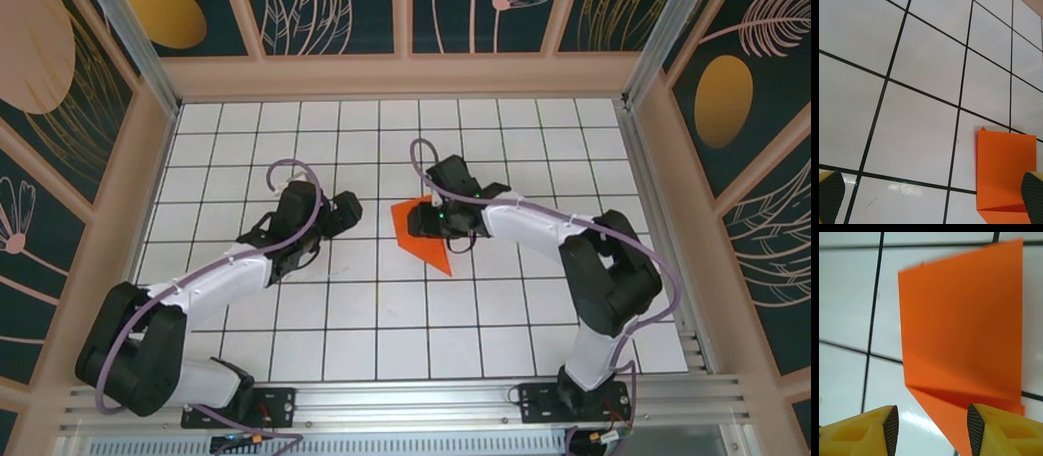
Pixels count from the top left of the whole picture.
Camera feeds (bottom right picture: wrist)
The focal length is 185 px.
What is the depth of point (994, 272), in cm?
10.6
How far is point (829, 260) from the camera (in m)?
0.193
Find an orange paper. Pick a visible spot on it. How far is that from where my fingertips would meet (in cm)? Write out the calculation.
Where the fingertips would meet: pixel (933, 414), depth ~ 9.3 cm
Orange paper: pixel (962, 320), depth ~ 12.2 cm
Ahead = object depth - fingertip depth = 12.2 - 9.3 = 2.9 cm
Right of the fingertips ~ 2.0 cm
Down from the fingertips ~ -5.1 cm
Straight-line distance = sqrt(ahead**2 + right**2 + down**2) = sqrt(2.9**2 + 2.0**2 + (-5.1)**2) = 6.2 cm
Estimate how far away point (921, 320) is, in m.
0.146
